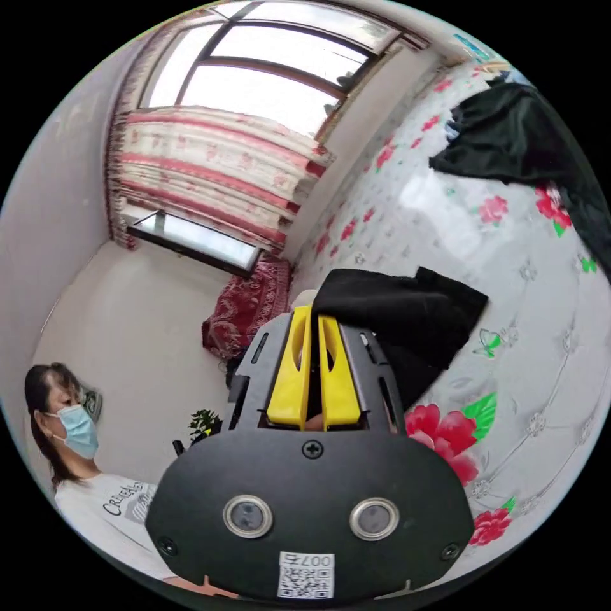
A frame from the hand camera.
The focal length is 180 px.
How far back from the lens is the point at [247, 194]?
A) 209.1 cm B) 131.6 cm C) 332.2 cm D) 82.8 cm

B

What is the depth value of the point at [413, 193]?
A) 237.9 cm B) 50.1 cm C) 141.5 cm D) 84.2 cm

B

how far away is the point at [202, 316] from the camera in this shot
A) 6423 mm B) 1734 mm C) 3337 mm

B

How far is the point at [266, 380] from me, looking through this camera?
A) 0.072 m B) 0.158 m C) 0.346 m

A

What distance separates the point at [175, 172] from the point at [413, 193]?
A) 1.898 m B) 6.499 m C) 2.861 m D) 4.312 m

A

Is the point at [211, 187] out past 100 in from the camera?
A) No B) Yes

A

